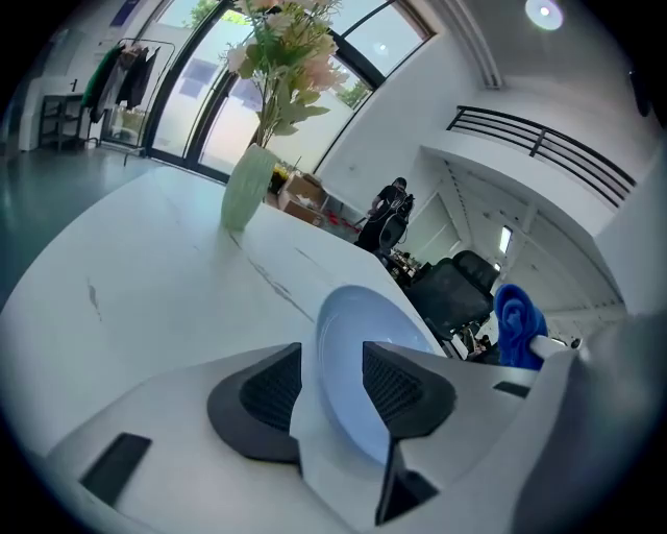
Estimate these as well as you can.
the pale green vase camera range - 18.1 centimetres
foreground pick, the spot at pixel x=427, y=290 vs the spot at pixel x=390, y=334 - The spot at pixel x=390, y=334
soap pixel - No soap in view
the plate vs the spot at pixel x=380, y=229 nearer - The plate
